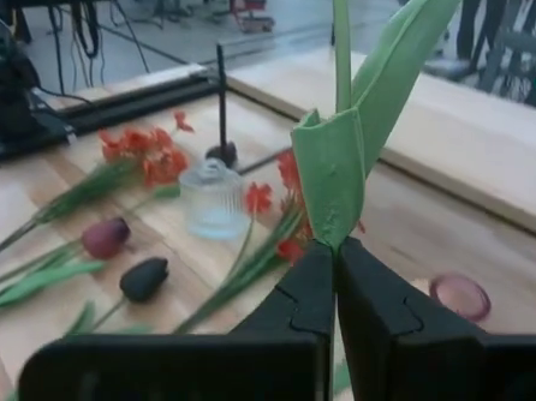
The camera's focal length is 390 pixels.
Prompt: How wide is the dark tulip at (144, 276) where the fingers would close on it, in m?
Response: Close to 0.03 m.

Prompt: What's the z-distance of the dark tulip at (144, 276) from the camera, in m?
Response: 0.35 m, roughly.

